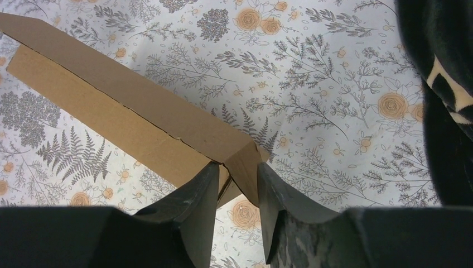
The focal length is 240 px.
In this image, is the box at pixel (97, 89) less than 20 centimetres from the tips of the fingers? True or false?
True
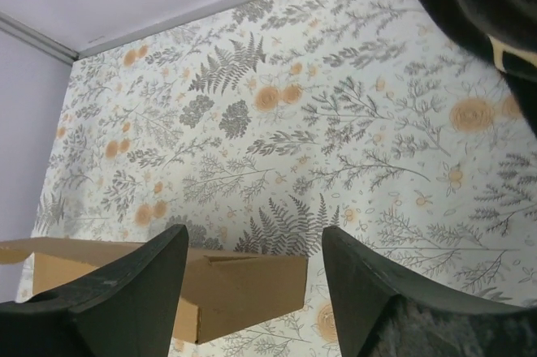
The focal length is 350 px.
In this image, is the box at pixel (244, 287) less than 40 centimetres from the tips of the fingers? True or false?
True
